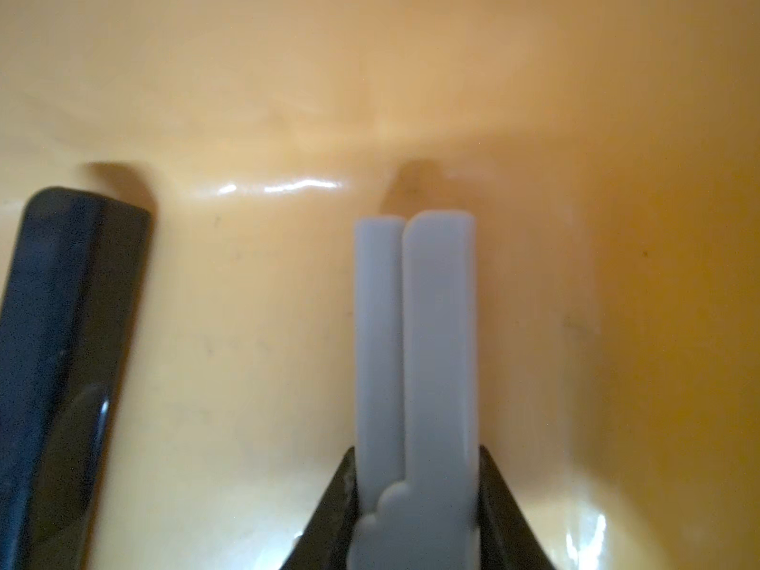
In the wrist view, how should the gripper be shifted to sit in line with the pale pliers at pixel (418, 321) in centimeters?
Left by 0.0 cm, up by 4.9 cm

